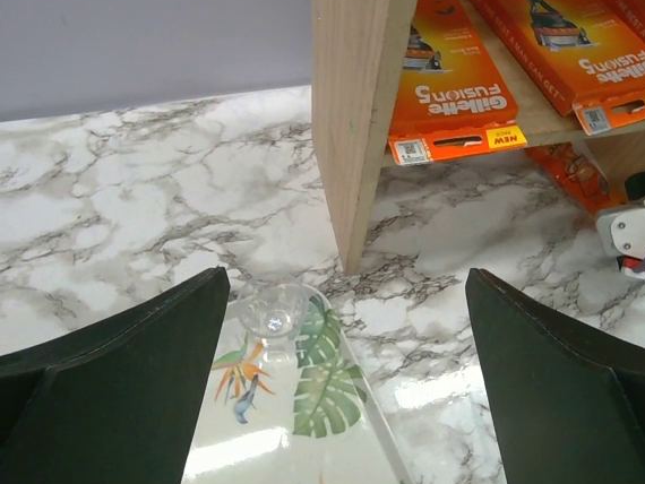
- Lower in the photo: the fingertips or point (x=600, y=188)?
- The fingertips.
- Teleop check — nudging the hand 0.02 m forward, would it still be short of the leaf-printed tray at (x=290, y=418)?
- Yes.
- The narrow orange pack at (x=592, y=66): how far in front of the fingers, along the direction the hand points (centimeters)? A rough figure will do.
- Roughly 24 cm.
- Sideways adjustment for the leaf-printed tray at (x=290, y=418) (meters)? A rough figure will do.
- Left by 0.06 m.
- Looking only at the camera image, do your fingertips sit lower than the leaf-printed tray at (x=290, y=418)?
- No.
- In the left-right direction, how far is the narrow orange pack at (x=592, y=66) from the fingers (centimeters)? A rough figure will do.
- Right by 19 cm.
